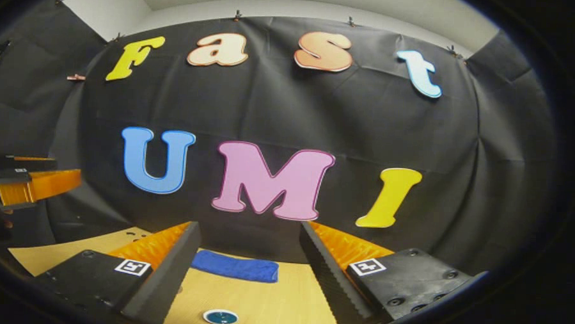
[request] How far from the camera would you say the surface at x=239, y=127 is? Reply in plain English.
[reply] 29.1 inches from the camera.
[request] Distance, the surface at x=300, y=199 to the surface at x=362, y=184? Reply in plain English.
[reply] 9.4 inches or so.
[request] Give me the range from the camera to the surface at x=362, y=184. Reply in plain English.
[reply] The depth is 28.6 inches.
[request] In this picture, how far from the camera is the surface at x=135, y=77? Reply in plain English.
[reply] The surface at x=135, y=77 sits about 29.0 inches away.
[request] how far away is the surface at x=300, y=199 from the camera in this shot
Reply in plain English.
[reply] About 28.5 inches.
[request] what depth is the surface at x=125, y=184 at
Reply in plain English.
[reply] Estimated at 27.3 inches.
